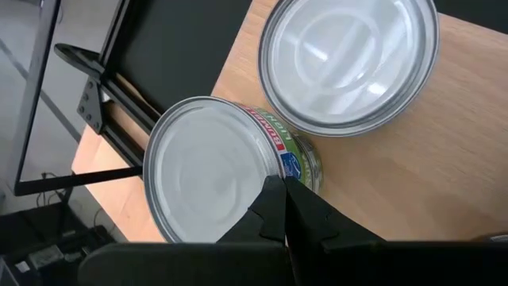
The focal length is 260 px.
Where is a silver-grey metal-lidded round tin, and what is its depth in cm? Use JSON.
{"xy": [348, 50], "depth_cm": 12.5}
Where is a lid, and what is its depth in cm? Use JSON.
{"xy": [210, 159], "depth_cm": 13.0}
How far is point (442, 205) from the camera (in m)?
0.167
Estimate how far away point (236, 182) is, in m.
0.124
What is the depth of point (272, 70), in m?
0.143
